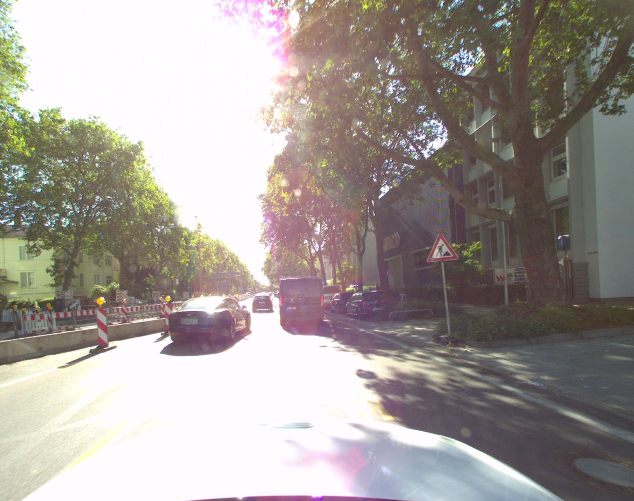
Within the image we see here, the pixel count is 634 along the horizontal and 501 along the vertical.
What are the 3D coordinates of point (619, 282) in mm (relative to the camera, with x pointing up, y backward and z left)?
(-1712, -18373, -14784)

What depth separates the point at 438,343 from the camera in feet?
30.7

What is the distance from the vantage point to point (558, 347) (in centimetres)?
795

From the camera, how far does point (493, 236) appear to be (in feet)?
87.0

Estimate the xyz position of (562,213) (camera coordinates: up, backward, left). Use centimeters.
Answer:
(212, -2339, -1516)

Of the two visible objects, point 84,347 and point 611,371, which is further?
point 84,347

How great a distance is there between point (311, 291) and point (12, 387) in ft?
35.7

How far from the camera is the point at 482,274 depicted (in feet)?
74.2

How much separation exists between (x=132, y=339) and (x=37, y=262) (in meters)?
42.6

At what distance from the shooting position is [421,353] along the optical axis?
8181 millimetres

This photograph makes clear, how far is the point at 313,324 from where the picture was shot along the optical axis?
15.5m

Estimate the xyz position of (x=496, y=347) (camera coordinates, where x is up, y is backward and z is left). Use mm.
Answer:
(-2322, -8398, -4255)

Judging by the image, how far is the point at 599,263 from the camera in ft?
60.5

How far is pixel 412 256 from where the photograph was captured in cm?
1794

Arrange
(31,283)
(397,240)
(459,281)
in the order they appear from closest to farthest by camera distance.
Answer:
(459,281), (397,240), (31,283)

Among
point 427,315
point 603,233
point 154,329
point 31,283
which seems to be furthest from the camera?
point 31,283

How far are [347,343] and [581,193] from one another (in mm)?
16701

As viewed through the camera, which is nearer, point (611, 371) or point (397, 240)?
point (611, 371)

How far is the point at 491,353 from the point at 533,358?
0.82m

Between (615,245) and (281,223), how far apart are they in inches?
1052

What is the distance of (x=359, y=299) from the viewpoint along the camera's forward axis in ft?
57.6

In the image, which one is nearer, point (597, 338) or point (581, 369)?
point (581, 369)

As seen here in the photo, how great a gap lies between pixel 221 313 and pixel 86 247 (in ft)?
129
